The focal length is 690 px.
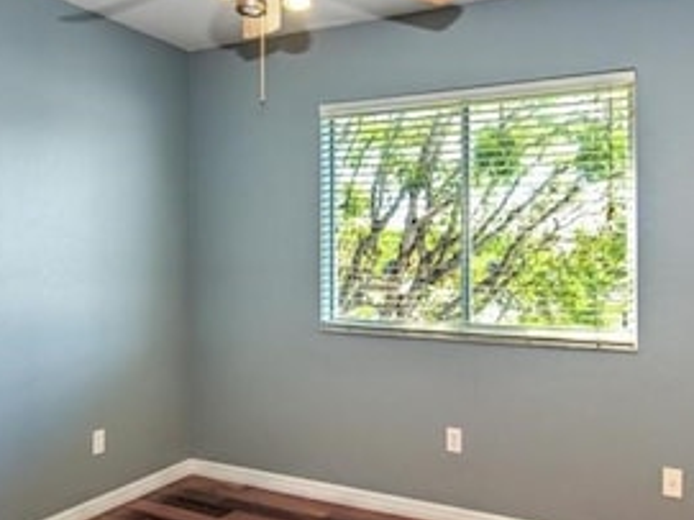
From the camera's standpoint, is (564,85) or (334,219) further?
(334,219)

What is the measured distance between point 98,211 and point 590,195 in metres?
2.32

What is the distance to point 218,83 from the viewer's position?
12.9ft

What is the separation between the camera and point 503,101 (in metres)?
3.22

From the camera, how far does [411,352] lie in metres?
3.43

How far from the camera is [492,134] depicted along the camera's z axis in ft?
10.7

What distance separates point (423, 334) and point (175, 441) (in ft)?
5.29

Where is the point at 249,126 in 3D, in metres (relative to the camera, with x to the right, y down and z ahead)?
(-0.56, -0.74, 3.84)

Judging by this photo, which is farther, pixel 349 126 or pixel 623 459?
pixel 349 126

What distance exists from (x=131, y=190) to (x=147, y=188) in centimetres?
12

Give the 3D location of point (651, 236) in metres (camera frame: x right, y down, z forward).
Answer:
(1.26, -0.09, 2.94)

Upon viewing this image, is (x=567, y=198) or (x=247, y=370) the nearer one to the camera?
(x=567, y=198)

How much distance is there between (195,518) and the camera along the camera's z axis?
10.9 feet

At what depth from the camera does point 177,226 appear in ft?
12.8

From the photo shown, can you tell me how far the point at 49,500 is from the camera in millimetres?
3117

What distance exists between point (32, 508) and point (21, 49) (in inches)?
81.1

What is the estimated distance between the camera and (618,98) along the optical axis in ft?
9.84

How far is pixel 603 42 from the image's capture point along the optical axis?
302cm

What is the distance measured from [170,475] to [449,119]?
2.47m

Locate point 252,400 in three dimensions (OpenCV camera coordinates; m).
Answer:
(-0.54, 0.80, 3.83)

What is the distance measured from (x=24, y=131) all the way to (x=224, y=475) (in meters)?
2.15
